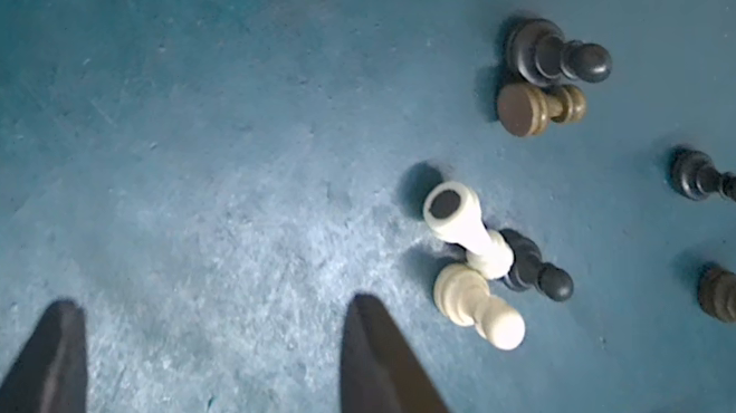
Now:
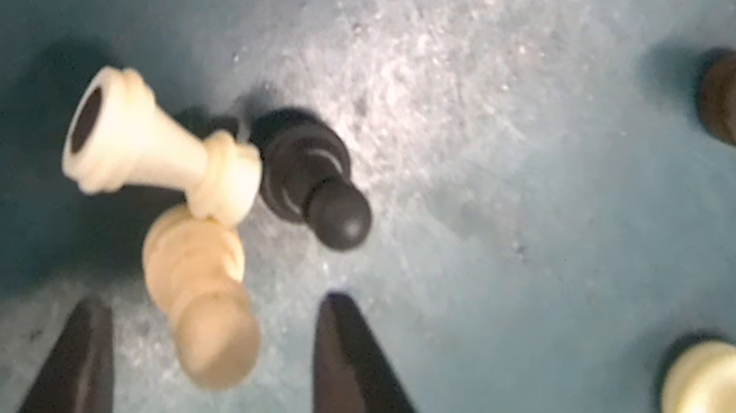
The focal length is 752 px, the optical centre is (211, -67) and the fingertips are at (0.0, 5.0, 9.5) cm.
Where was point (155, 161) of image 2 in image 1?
[469, 234]
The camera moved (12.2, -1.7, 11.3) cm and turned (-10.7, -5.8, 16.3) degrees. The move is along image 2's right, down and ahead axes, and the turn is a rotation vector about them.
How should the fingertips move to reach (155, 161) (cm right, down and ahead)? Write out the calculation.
Same point in image 1: (469, 234)
Lens distortion: small
Without the rotation = (469, 234) rotated by (10.7, 5.8, -16.3) degrees = (598, -1)
Shift in x = 598 - 155 = 443 px
Pixels from centre = 598 - 211 = 387 px
Depth = (focal length * move right - pixels from centre * move ahead) / shift = (752 * 12.2 - 387 * 11.3) / 443 = (9174.4 - 4373.1) / 443 = 4801.3 / 443 = 10.8 cm
Right of the camera ≈ -0.8 cm
Down from the camera ≈ 3.1 cm
From the fingertips = (right, down, depth) - fingertips = (-0.8, 3.1, 10.8) - (0.0, 5.0, 9.5) = (-0.8, -1.9, 1.3) cm
Is that point where the fingertips would close? no
